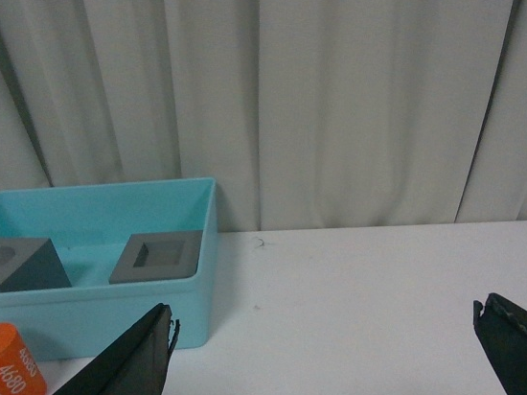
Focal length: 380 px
Operator: In pixel coordinates where y counts downward from the top row, which of the recessed cube near (151, 255) or the orange cylinder near (9, 383) has the smaller y value?
Robot: the recessed cube
Operator: If the photo were cut along a vertical line running between the recessed cube near (151, 255) and the orange cylinder near (9, 383), which piece would hold the recessed cube near (151, 255), the left or right one?
Robot: right
Operator: Relative to the orange cylinder near (9, 383), is a rightward gripper move in the camera view a move away from or toward it?
Robot: away from
Operator: If the frame stays fixed, which way must the picture move to put the box near (66, 322) in the centre, right or left?
Robot: right
Operator: After turning this image 90 degrees to the left, is the recessed cube near (151, 255) in the bottom or top half?
Robot: bottom
Operator: If you crop this photo from the top edge downward, is the orange cylinder near (9, 383) the last of the two to be cut away, compared with the recessed cube near (151, 255)?
Robot: yes
